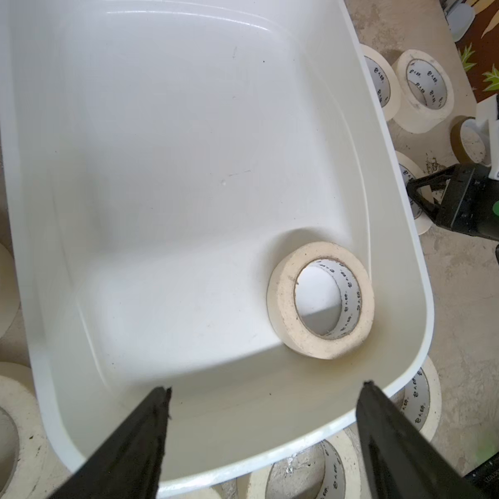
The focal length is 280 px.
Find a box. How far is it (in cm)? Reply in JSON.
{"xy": [175, 172], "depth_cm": 31.0}
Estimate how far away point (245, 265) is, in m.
0.31
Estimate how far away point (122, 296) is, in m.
0.27
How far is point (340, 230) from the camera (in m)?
0.36
